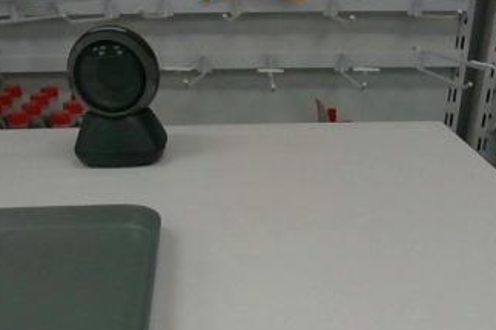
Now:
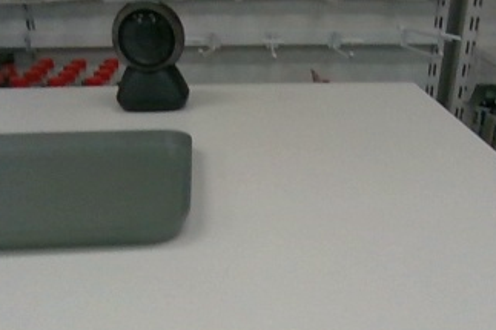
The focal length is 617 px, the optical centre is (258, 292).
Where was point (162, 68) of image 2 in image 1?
[130, 112]
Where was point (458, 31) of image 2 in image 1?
[482, 53]
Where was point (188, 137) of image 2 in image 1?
[155, 215]
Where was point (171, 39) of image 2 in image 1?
[141, 76]
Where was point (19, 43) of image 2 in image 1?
out of view
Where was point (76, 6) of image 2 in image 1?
[46, 26]
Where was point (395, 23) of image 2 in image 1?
[410, 44]
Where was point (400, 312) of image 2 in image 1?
out of view
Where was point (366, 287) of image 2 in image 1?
out of view
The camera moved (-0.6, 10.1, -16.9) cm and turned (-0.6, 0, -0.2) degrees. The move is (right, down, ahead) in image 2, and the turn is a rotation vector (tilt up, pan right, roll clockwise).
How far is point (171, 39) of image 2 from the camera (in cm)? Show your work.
In image 1: (141, 76)
Lens distortion: small
Without the rotation = (141, 76) rotated by (0.6, 0, 0.2) degrees = (141, 68)
Disparity in x = 141 - 171 = -30 px
Pixels from centre = 141 - 258 = -117 px
Depth = (focal length * move right - pixels from centre * move ahead) / disparity = (617 * (-0.6) - (-117) * (-16.9)) / (-30) = (-370.2 - 1977.3) / (-30) = -2347.5 / (-30) = 78.2 cm
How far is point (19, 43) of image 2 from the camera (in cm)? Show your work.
In image 1: out of view, so can't triangulate
Depth ≈ 134.3 cm
